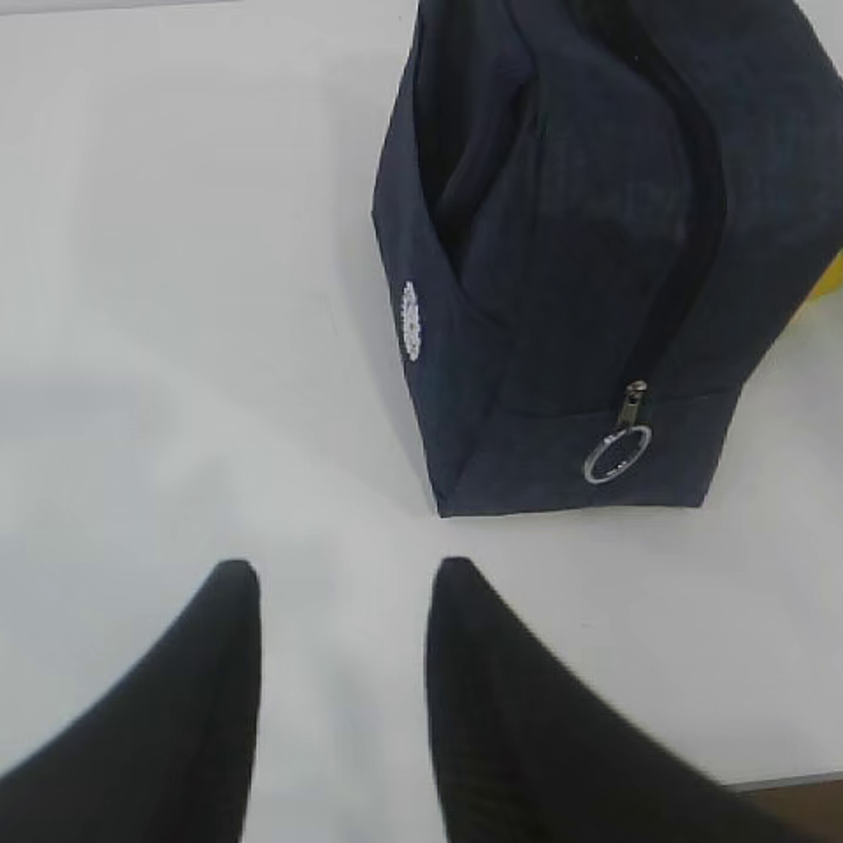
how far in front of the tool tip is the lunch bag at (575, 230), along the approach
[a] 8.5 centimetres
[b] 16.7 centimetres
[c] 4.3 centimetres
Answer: b
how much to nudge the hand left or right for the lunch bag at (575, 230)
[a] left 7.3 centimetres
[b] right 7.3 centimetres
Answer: b
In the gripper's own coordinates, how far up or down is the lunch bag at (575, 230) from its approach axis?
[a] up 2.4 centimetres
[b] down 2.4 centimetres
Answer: a
